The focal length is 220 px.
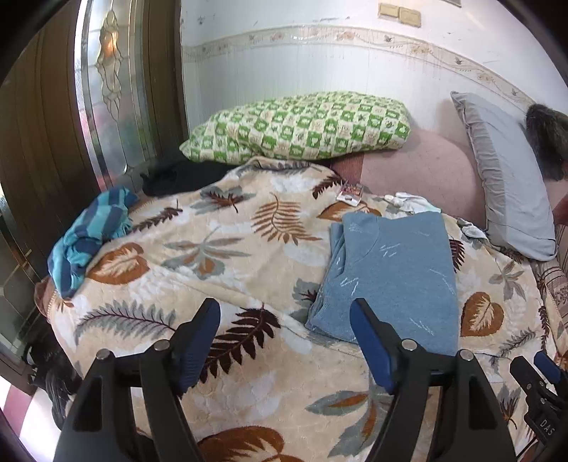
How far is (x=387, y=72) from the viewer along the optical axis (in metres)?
0.559

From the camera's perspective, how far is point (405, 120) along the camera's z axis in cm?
44.1

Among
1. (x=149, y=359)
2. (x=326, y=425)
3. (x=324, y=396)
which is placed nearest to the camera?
(x=149, y=359)

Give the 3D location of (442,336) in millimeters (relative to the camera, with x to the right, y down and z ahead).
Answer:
(220, 126, 221)

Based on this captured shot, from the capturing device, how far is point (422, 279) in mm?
280

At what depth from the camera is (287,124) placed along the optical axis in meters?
0.508

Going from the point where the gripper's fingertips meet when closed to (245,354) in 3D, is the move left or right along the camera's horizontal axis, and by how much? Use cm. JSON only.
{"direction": "left", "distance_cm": 4.6}

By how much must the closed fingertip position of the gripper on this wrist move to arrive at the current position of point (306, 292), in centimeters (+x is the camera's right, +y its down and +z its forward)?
(3.6, 3.9, 19.7)

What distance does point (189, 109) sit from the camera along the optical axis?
927mm

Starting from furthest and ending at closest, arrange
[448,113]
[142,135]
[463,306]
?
[142,135] → [448,113] → [463,306]

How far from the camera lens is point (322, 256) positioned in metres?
0.387

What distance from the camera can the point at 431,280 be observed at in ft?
0.903

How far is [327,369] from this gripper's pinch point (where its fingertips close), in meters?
0.168

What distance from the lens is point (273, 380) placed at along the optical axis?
0.729ft

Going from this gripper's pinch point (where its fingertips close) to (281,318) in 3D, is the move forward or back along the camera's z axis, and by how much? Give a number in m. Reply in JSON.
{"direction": "forward", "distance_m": 0.145}

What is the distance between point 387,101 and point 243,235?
616 millimetres

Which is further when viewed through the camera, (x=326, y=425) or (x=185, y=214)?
(x=185, y=214)

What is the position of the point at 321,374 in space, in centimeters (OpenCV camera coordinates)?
(4.6, 15.7, 22.9)

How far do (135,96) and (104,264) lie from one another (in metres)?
0.818

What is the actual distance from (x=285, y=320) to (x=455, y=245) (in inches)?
17.83

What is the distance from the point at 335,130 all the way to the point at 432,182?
312mm

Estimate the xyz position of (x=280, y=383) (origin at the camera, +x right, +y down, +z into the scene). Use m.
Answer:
(-0.003, 0.163, 0.220)

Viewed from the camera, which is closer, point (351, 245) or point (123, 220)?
point (351, 245)

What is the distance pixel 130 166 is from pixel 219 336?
0.935 meters

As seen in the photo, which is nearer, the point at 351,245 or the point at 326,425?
the point at 326,425

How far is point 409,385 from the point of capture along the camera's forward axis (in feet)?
0.171

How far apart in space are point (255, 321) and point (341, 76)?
0.890 metres
